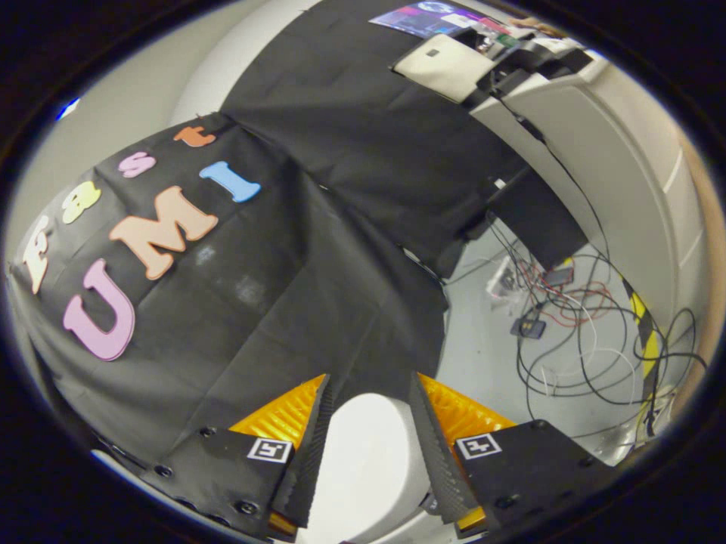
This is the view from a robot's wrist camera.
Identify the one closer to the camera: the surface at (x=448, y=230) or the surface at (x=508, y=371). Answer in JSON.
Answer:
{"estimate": "surface at (x=508, y=371)"}
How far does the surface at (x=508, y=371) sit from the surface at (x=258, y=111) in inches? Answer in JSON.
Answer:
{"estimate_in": 68.5}
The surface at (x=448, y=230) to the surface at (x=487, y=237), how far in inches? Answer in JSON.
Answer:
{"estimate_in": 9.8}
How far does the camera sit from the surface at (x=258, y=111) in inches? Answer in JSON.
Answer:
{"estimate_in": 39.6}
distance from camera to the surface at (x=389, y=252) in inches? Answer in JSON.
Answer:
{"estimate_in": 43.9}
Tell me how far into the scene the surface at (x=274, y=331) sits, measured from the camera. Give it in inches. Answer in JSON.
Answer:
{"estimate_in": 28.0}
